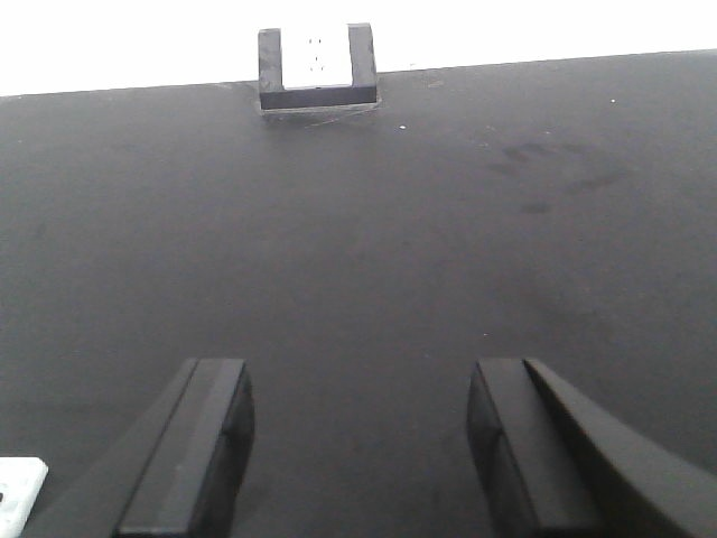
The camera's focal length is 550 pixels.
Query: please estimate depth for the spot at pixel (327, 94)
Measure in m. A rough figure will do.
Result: About 0.68 metres.
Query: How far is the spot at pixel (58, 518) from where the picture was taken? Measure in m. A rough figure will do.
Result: About 0.07 metres.
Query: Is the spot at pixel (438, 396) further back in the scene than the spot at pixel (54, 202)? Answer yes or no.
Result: No.
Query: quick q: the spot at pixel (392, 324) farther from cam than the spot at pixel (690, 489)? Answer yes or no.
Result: Yes.
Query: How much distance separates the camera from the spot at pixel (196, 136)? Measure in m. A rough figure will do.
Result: About 0.65 metres.
